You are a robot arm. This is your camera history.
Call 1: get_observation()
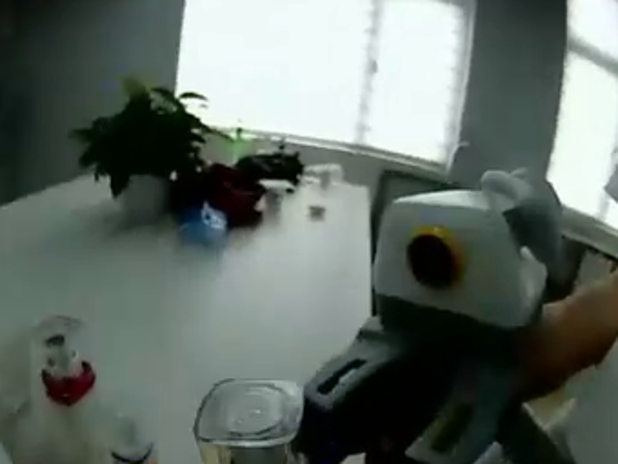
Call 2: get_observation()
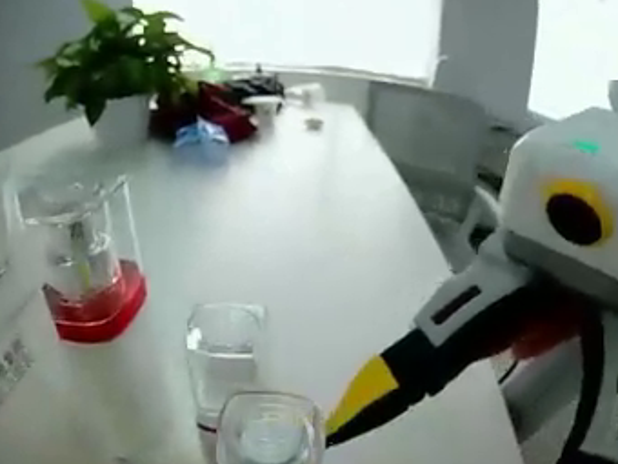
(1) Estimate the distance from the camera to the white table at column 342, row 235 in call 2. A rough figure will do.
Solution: 18 inches
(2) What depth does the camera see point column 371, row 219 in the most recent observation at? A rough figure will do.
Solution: 21 inches
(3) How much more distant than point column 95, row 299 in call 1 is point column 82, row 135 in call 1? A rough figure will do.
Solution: 12 inches
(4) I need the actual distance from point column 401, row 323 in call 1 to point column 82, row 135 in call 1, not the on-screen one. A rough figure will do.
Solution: 38 inches
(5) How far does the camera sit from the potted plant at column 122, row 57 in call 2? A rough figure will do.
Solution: 28 inches
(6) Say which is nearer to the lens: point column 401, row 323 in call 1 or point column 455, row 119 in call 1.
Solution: point column 401, row 323 in call 1
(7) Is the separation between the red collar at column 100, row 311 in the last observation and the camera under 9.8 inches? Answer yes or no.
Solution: yes
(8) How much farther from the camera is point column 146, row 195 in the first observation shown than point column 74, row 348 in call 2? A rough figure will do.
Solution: 32 inches
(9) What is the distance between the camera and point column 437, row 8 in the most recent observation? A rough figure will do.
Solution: 71 inches
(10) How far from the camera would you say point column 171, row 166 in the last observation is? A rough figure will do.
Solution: 27 inches
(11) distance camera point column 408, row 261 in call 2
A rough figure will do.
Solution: 17 inches
